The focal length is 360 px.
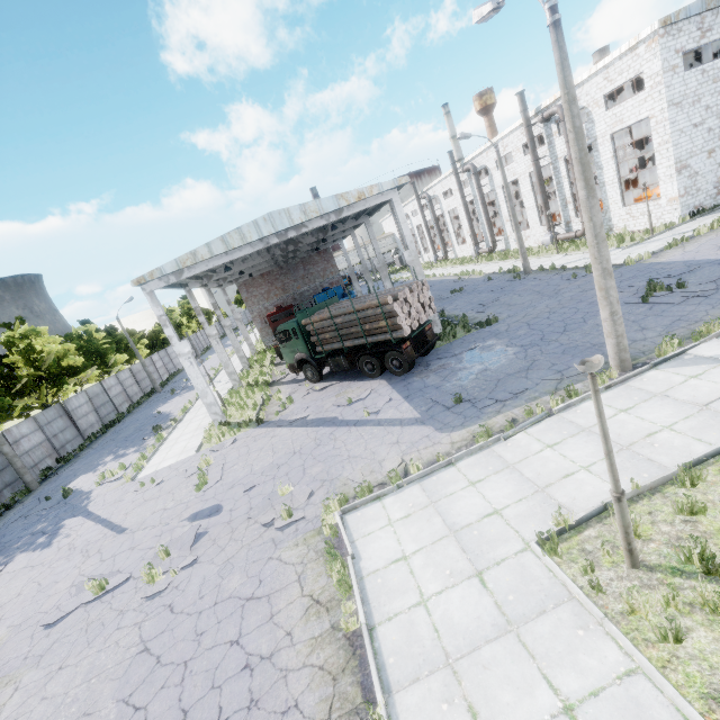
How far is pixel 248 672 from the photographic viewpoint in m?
5.91

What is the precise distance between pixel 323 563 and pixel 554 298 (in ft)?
55.6

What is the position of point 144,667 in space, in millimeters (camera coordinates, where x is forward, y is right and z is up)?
(6750, -4039, -5769)

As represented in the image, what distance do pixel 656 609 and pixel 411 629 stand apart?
332 cm

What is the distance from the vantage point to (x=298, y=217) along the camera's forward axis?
17.5 meters

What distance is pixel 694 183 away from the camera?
22.9 meters

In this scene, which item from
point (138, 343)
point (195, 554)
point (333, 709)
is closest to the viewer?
point (333, 709)

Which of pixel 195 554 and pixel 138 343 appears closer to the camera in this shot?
pixel 195 554

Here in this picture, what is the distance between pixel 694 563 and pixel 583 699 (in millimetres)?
2461

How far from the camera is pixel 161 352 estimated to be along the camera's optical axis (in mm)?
48969

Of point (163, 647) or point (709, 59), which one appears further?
point (709, 59)

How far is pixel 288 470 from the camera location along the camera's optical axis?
11.8m

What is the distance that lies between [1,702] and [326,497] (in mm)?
7469

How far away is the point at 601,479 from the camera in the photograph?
268 inches

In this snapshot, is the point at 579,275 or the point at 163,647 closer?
the point at 163,647

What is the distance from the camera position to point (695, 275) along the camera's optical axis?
1438 cm

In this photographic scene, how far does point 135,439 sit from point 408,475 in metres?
21.7

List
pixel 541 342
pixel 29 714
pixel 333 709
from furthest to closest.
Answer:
1. pixel 541 342
2. pixel 29 714
3. pixel 333 709

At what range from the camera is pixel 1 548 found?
48.5ft

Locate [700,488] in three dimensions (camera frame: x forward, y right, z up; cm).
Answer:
(596, 563, -213)

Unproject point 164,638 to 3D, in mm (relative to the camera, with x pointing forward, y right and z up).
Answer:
(7223, -3916, -5586)

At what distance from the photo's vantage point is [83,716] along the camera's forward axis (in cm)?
628

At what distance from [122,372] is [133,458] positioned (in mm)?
21892
